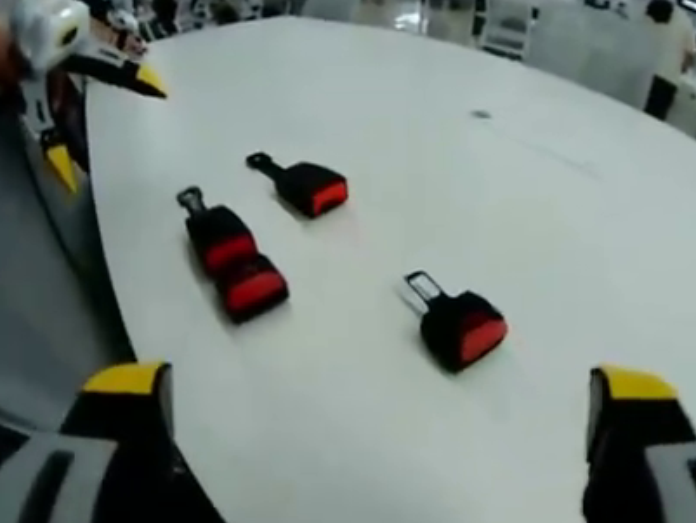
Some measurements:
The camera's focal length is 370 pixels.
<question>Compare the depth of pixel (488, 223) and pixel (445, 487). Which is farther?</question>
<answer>pixel (488, 223)</answer>
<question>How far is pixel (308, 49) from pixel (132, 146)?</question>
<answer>703 mm</answer>
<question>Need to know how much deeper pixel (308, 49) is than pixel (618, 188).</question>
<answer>549 mm</answer>
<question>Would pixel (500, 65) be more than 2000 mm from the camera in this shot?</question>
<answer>no</answer>
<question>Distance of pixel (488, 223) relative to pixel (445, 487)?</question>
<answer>265 mm</answer>
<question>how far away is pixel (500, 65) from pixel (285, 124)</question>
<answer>779 mm</answer>
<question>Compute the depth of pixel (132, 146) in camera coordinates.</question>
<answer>491 mm</answer>
